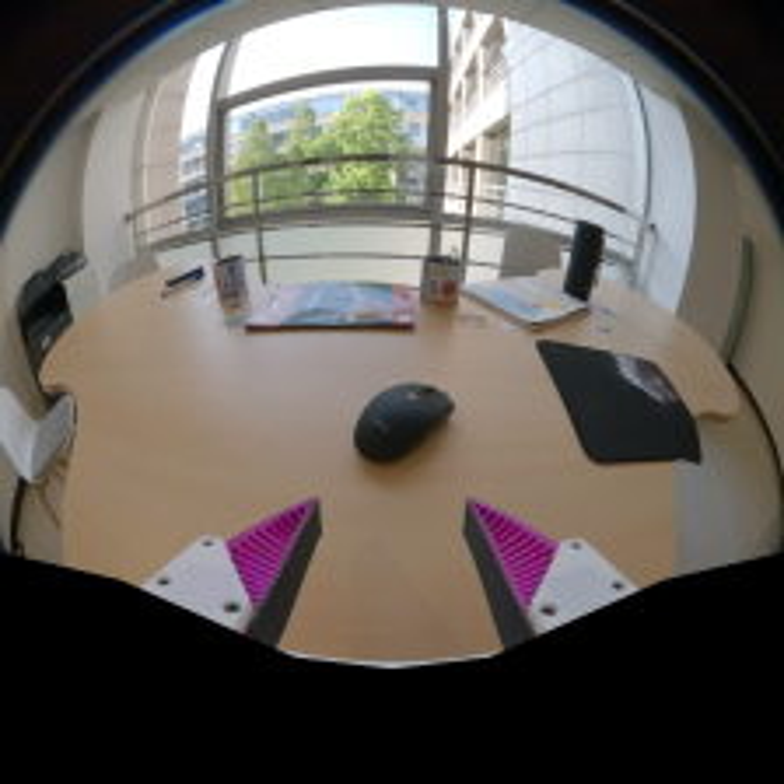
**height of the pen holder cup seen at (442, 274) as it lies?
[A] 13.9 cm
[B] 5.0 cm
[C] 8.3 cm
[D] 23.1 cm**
C

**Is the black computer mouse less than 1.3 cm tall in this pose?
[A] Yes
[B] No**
B

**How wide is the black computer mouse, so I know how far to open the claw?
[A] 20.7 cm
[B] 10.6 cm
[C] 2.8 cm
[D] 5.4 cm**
D

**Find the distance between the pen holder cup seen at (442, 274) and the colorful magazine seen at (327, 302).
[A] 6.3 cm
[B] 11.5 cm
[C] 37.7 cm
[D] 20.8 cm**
D

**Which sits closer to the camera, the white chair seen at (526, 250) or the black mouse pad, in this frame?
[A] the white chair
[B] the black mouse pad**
B

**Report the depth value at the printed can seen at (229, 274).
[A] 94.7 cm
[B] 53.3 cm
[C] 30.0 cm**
B

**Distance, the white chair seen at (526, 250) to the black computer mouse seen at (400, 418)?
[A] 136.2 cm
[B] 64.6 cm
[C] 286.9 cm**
A

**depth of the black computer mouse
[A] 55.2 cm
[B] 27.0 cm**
B

